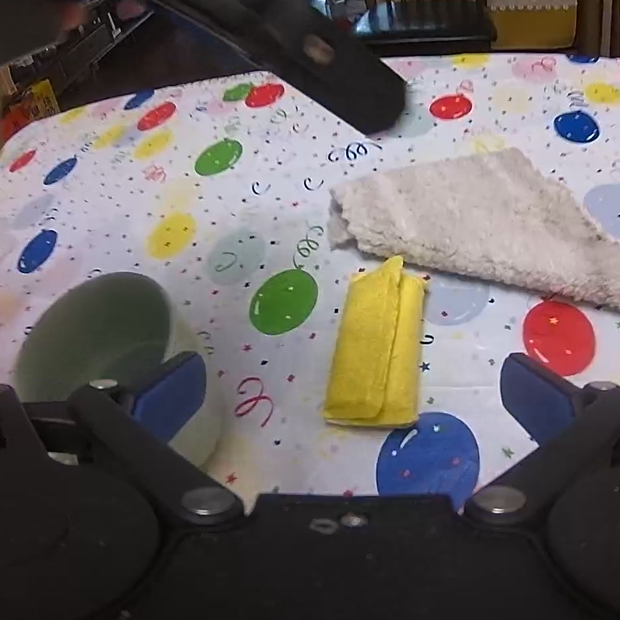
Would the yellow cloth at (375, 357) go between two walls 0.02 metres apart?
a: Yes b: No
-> b: No
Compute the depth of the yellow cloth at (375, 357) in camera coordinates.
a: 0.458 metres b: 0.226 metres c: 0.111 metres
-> b: 0.226 metres
